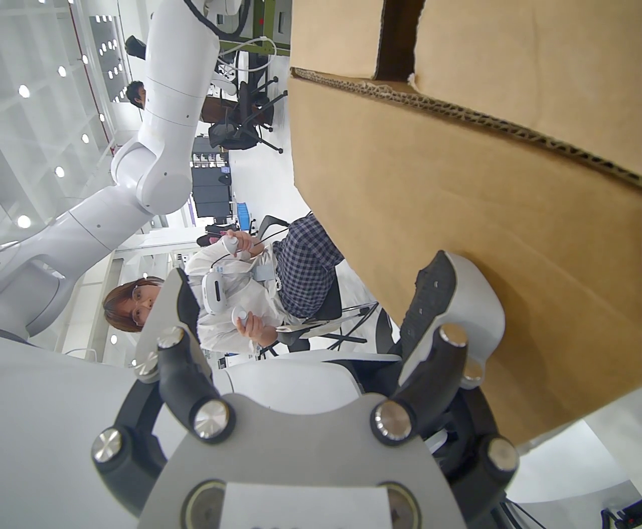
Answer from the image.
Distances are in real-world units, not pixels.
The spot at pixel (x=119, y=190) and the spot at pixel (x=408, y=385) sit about 50 cm from each other.
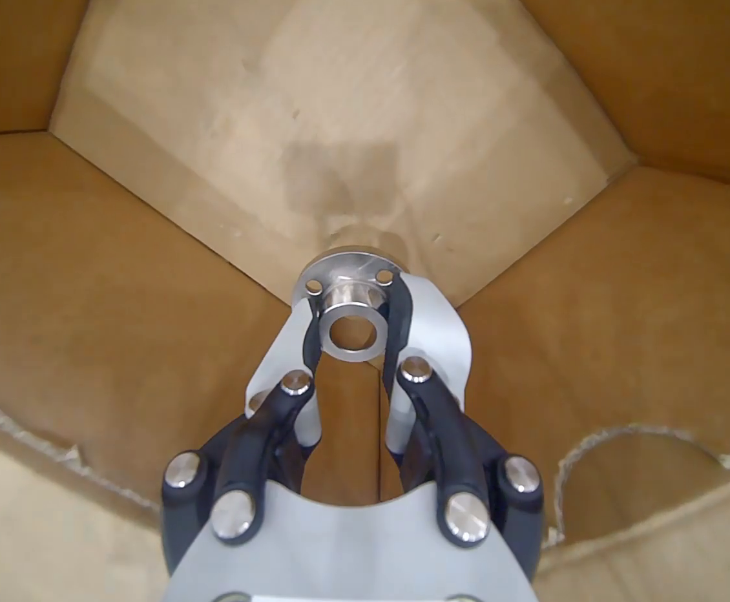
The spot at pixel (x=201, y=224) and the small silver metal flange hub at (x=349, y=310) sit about 14 cm from each other.
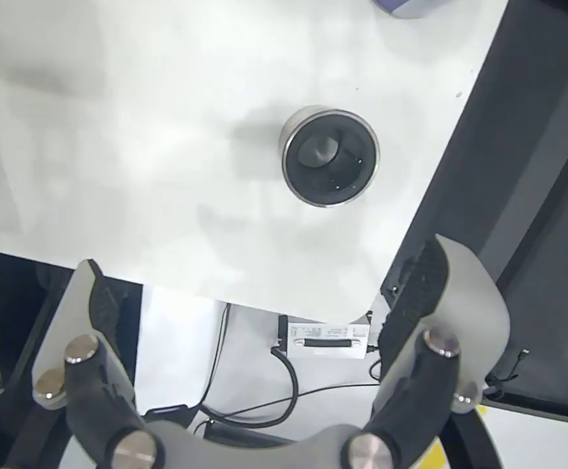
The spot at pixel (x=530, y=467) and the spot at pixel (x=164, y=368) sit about 166 cm from each other.
